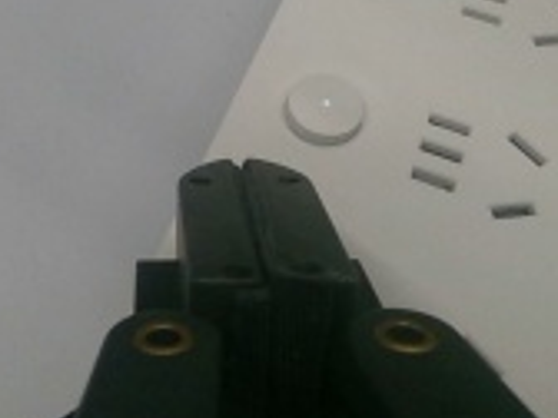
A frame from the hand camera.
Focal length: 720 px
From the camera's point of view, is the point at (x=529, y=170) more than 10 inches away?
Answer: no
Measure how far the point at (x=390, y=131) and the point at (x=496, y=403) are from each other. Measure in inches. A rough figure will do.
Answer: around 3 inches
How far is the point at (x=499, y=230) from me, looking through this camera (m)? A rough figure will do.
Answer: around 0.13 metres
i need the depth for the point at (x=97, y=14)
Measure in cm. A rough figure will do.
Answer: around 18 centimetres
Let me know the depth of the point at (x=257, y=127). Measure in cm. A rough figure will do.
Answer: around 13 centimetres
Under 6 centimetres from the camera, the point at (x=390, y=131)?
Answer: no
